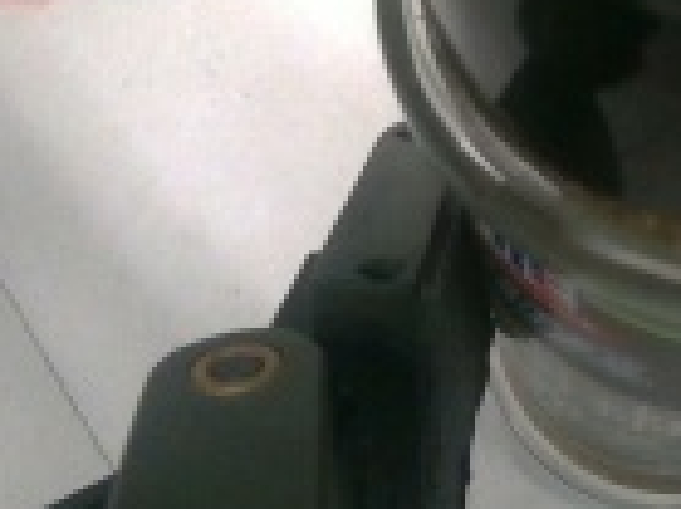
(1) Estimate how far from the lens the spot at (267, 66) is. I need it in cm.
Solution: 15.3 cm
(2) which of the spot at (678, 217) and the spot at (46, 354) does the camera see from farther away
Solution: The spot at (46, 354)
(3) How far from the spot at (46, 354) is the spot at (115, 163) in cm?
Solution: 2.6 cm
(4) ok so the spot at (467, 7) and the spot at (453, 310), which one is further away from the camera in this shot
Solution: The spot at (453, 310)
